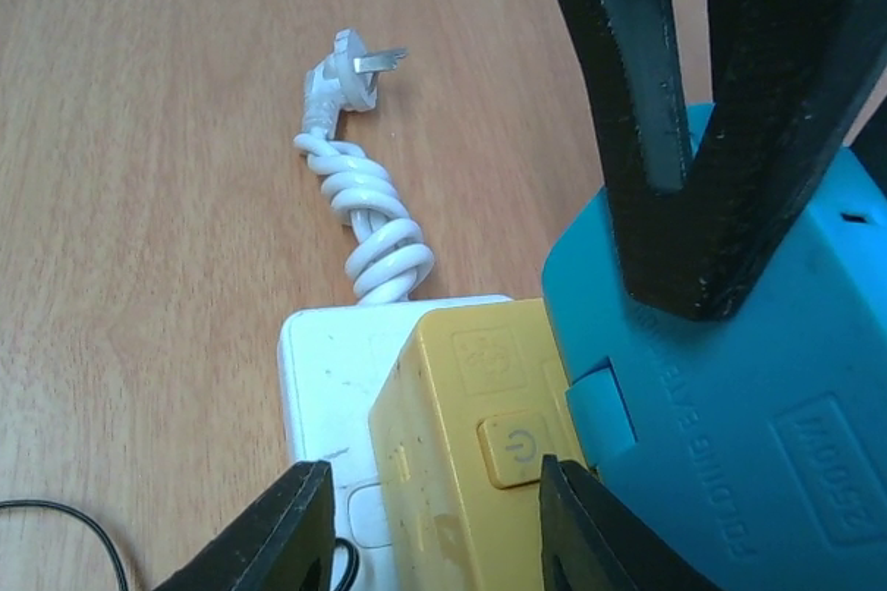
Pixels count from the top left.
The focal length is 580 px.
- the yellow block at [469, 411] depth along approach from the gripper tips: 1.2 cm.
